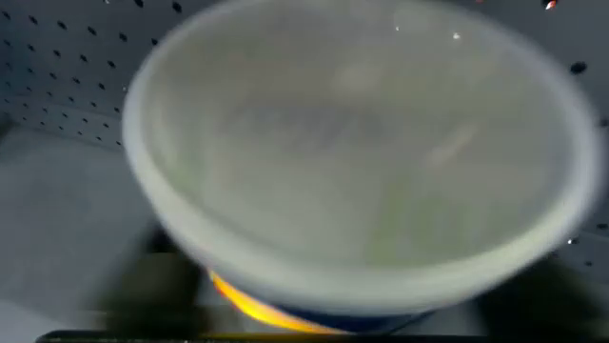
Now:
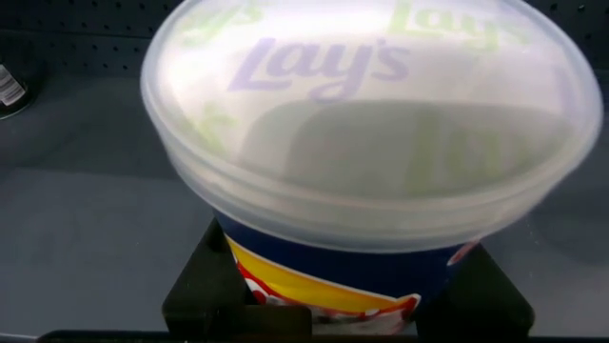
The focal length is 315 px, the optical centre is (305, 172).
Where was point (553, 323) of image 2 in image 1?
out of view
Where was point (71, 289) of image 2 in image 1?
out of view
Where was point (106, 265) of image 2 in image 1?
out of view
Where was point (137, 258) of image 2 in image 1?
out of view
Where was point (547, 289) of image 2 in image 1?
out of view
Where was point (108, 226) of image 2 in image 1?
out of view
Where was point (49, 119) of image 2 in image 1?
out of view
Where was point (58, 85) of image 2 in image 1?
[15, 142]
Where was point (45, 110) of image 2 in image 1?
out of view
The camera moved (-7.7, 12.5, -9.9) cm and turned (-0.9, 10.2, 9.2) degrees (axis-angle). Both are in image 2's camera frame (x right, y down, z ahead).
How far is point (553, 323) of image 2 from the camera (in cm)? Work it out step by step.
In image 1: out of view, so can't triangulate
Depth by eye ≈ 22.3 cm
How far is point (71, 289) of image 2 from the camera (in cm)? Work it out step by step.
In image 1: out of view, so can't triangulate
Depth by eye ≈ 22.8 cm
